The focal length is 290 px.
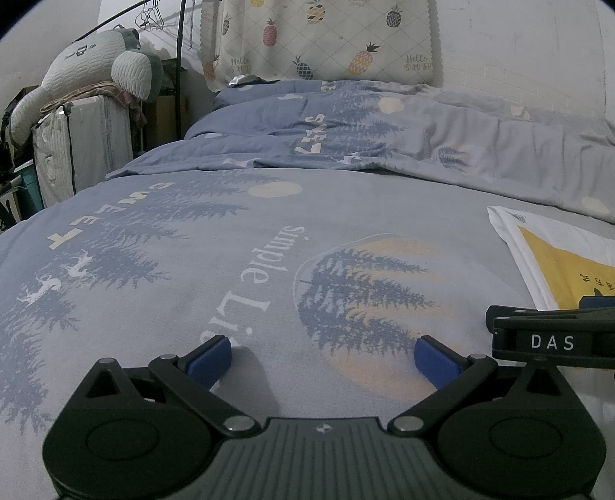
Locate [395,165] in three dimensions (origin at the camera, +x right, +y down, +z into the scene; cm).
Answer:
(13.4, -19.8, 51.4)

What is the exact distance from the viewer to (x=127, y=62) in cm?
67.2

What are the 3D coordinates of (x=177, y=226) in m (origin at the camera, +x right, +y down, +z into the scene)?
(-0.160, -0.048, 0.283)

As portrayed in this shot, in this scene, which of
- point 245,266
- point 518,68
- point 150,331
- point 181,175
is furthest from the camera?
point 518,68

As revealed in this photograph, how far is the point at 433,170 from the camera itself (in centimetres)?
53.2

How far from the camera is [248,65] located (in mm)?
1053

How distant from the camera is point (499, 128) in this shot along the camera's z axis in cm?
66.4

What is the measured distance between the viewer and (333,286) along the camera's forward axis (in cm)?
19.2

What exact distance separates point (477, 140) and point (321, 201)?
57.6 centimetres

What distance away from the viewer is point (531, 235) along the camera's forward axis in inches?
9.89

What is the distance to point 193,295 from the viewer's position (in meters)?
0.179

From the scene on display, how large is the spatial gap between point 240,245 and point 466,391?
21.0cm

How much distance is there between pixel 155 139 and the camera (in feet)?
3.364

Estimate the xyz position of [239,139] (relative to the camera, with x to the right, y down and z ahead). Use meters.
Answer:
(-0.239, -0.367, 0.728)

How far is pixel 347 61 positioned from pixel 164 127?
0.854m

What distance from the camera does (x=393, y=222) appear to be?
302mm

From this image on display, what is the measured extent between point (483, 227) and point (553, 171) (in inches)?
23.48

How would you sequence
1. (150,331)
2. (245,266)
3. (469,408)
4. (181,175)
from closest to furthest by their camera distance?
(469,408) < (150,331) < (245,266) < (181,175)

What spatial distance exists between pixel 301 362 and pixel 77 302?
7.17 inches

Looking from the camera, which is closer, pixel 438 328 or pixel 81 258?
pixel 438 328

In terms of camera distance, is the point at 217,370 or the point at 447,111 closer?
the point at 217,370

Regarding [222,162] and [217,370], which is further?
[222,162]
